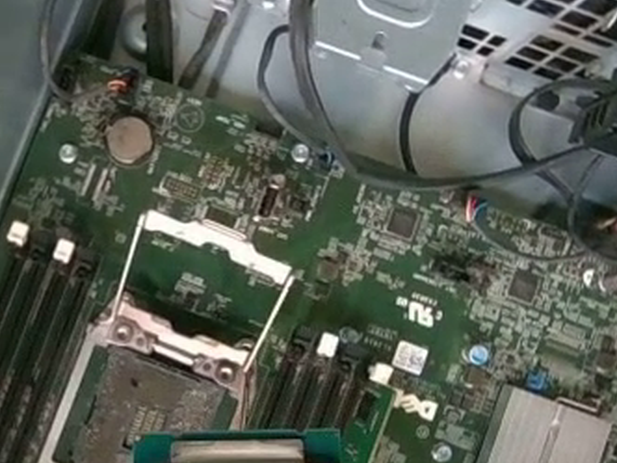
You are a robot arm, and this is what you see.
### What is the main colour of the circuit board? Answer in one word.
Green

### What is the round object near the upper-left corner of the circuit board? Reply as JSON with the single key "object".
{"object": "coin battery"}

### Would you say the point at (244, 257) sits under 20 inches away from the camera? Return JSON.
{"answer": true}

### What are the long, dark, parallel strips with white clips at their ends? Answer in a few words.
Memory (RAM) slots

### What's the depth to the surface at (569, 367) in inches? Return JSON.
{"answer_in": 13.1}

### What distance separates the point at (244, 257) from the surface at (97, 361) in inches? Return JSON.
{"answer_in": 3.0}

